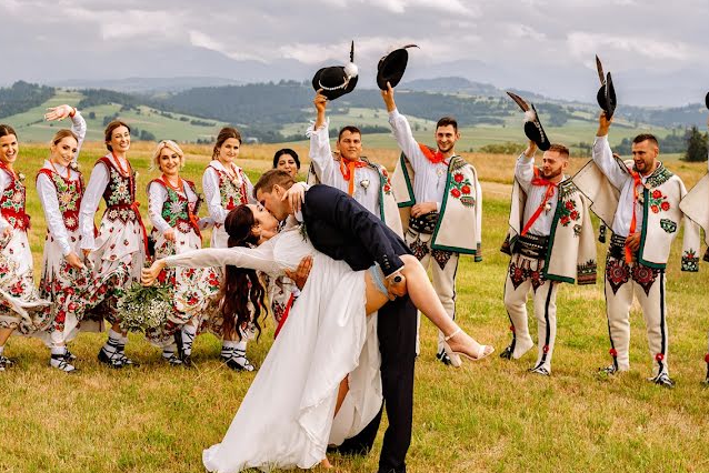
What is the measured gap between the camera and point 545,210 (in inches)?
369

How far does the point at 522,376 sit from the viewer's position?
901cm

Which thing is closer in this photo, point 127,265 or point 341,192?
point 341,192

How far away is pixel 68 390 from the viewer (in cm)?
755

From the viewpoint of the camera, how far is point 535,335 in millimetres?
11495

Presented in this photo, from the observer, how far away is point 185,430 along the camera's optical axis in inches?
263

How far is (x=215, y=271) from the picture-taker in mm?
8668

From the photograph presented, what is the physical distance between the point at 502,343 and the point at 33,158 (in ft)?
97.9

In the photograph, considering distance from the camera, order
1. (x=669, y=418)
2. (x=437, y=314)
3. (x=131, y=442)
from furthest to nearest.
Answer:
(x=669, y=418) > (x=131, y=442) > (x=437, y=314)

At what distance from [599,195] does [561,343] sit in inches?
110

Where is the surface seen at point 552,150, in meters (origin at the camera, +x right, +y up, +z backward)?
(2.32, 1.01, -9.41)

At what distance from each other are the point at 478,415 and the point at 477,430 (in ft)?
1.16

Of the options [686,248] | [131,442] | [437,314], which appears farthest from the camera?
[686,248]

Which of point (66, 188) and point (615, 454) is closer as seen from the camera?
point (615, 454)

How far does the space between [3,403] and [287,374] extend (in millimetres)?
3159

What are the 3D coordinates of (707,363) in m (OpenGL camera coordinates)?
(4.02, -1.46, -9.19)

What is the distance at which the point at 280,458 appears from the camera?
5687mm

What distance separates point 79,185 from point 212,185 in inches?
55.9

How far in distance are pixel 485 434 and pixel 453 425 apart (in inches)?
13.2

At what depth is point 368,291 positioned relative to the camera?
5494 mm

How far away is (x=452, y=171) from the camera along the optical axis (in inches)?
375

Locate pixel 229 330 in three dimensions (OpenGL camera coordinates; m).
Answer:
(-0.99, -0.74, -6.18)

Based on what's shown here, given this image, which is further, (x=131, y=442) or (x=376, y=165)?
(x=376, y=165)
